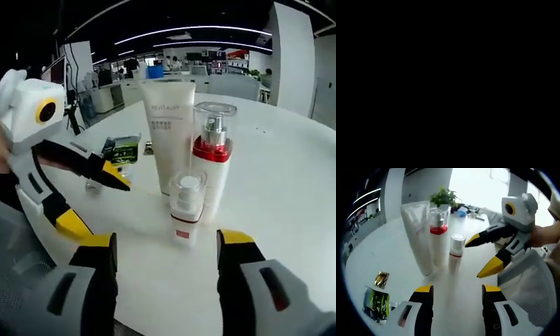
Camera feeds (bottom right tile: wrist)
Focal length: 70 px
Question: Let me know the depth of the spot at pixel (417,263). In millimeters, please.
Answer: 140

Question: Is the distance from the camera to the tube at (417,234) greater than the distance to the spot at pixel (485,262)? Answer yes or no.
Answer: no

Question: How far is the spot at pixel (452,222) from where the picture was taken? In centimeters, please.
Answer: 57.2

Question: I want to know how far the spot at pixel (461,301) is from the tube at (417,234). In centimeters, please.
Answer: 17.4

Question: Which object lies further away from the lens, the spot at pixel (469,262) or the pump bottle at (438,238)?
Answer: spot at pixel (469,262)

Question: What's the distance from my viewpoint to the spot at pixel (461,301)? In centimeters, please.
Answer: 15.7

